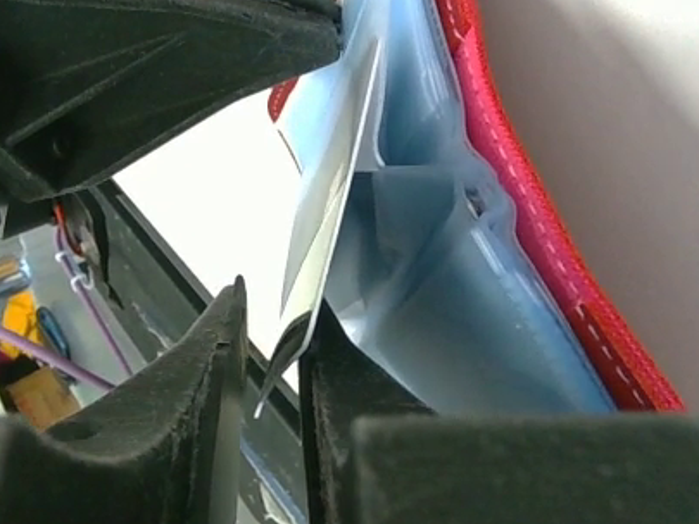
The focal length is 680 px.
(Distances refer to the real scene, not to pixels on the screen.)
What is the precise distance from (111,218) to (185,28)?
0.318 meters

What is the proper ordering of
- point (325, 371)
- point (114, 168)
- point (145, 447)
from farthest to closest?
point (114, 168) > point (325, 371) > point (145, 447)

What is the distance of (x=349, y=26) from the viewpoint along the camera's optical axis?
147 mm

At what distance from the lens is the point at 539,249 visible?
98 mm

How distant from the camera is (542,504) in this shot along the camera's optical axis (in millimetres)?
33

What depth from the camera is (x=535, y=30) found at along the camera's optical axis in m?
0.123

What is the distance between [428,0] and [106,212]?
1.218ft

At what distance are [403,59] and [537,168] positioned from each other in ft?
0.123

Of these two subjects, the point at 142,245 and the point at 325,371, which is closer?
the point at 325,371

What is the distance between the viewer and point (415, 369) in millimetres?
127

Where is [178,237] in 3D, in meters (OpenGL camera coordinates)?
(-0.084, 0.012, -0.330)

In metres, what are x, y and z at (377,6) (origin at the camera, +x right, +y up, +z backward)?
(0.005, 0.050, -0.129)

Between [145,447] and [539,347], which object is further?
[539,347]

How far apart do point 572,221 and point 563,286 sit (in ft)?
0.144

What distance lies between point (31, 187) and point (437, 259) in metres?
0.103

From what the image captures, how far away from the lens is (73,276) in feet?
1.918

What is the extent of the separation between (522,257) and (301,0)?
0.083 meters

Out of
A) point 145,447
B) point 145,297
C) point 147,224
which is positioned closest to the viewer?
point 145,447

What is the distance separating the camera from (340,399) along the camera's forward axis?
8.6 cm

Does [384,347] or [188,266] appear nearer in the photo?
[384,347]

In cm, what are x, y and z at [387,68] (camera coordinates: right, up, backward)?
(0.7, 3.6, -12.4)

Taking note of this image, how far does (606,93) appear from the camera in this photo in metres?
0.118

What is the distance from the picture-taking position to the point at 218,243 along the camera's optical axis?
0.291m
